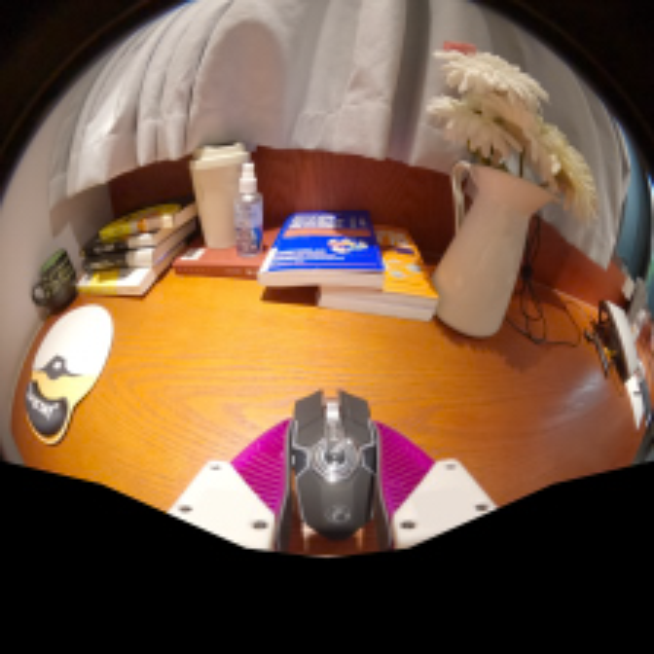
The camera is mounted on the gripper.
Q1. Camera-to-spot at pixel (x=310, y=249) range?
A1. Depth: 32.0 centimetres.

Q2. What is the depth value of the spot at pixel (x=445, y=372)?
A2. The camera is 26.1 centimetres from the spot at pixel (x=445, y=372).

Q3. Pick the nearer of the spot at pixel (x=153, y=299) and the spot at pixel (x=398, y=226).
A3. Looks like the spot at pixel (x=153, y=299).

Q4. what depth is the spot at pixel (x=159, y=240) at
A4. Depth: 31.0 centimetres.

